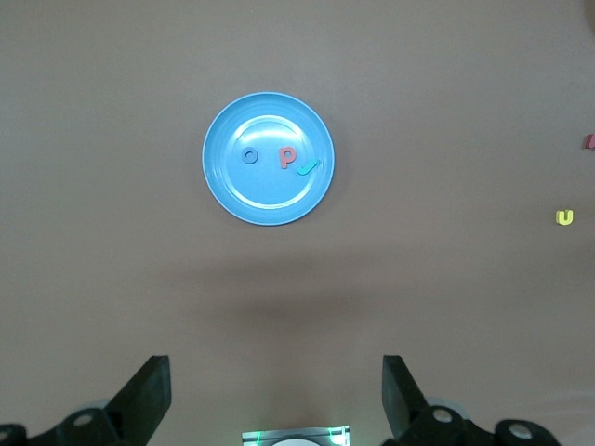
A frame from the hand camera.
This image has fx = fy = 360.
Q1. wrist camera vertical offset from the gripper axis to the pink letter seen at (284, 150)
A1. up 0.145 m

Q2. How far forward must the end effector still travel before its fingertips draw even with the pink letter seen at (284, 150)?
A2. 0.406 m

